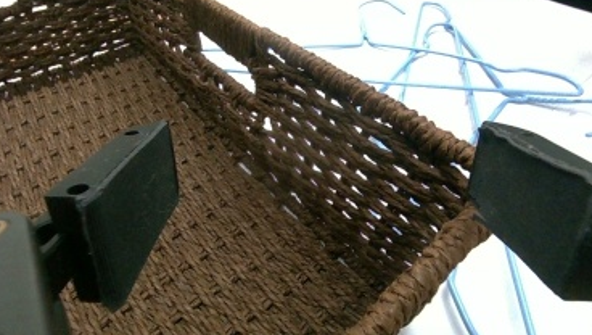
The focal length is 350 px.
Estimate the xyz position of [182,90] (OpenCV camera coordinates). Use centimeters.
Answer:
(-10.4, -7.0, 32.2)

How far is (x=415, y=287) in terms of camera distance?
8.6 cm

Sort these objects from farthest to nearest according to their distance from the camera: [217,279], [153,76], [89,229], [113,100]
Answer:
[153,76] → [113,100] → [217,279] → [89,229]

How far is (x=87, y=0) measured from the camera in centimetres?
32.9

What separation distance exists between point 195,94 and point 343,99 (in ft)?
0.575

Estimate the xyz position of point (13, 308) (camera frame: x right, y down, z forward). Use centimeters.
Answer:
(-3.6, 1.8, 4.5)

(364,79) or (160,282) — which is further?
(364,79)

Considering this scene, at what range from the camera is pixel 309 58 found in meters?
0.170

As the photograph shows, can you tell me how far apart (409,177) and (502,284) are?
12.5 centimetres

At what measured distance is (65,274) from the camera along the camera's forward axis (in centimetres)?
6.4

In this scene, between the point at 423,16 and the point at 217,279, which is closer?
the point at 217,279

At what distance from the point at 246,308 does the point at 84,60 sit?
1.001ft

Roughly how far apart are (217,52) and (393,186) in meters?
0.300

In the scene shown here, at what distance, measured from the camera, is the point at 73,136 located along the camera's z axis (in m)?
0.288

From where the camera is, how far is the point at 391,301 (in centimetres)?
8.3

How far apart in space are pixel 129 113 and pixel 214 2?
0.143 m

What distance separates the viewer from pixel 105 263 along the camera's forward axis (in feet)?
0.220

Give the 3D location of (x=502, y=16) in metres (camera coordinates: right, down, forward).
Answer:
(0.284, -0.206, 0.472)

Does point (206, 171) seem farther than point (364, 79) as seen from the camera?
No

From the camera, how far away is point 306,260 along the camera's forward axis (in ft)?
0.716

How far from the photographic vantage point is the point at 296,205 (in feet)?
0.798

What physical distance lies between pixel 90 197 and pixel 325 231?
0.177 metres

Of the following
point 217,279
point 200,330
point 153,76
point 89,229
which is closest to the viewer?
point 89,229
